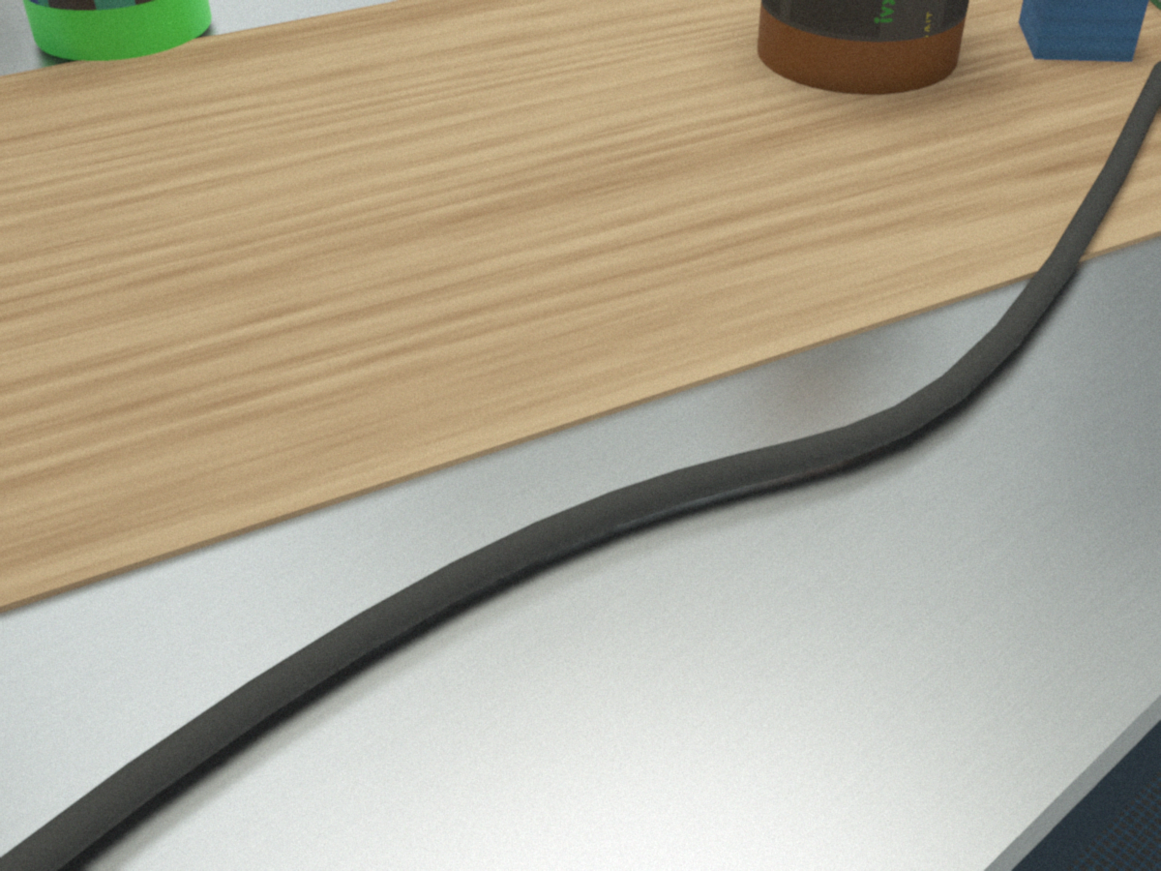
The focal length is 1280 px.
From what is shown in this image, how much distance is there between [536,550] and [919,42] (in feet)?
0.675

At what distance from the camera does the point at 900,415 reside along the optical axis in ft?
0.766

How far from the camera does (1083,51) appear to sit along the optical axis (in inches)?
14.31

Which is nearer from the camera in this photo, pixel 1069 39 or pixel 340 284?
pixel 340 284

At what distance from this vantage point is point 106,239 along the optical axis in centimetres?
29.6

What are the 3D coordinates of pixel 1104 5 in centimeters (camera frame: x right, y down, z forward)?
(14.5, -11.9, 35.5)

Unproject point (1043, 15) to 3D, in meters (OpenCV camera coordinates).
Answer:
(0.129, -0.117, 0.359)

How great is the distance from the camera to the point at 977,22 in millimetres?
387

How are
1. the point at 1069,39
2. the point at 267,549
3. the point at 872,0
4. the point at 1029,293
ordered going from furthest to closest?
the point at 1069,39 → the point at 872,0 → the point at 1029,293 → the point at 267,549

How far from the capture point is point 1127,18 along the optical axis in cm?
35.7

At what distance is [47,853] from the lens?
0.167 m

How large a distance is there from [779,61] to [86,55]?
0.655 feet

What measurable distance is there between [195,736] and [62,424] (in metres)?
0.089

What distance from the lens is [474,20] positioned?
0.393 meters

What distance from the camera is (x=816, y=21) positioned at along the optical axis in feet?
1.123

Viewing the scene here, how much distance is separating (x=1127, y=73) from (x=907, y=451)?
0.185 metres

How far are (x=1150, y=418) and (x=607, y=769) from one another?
0.429 feet

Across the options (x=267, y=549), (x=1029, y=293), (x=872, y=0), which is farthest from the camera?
(x=872, y=0)

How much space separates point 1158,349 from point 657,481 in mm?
115

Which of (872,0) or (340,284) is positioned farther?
(872,0)

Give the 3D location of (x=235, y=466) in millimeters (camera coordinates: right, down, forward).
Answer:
(-63, 6, 234)

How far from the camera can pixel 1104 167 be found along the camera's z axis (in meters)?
0.306
